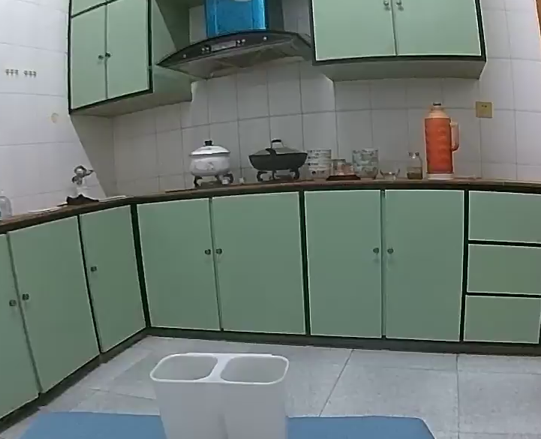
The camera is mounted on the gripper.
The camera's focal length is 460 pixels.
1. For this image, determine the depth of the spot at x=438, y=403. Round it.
149 centimetres
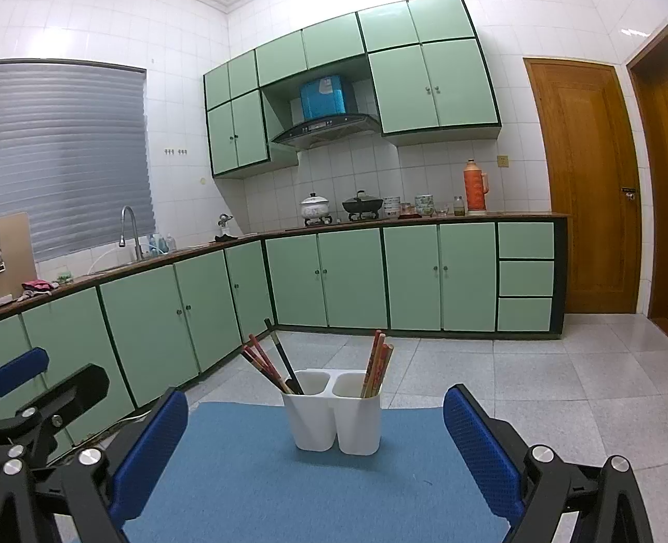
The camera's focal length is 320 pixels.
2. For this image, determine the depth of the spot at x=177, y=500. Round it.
34 centimetres
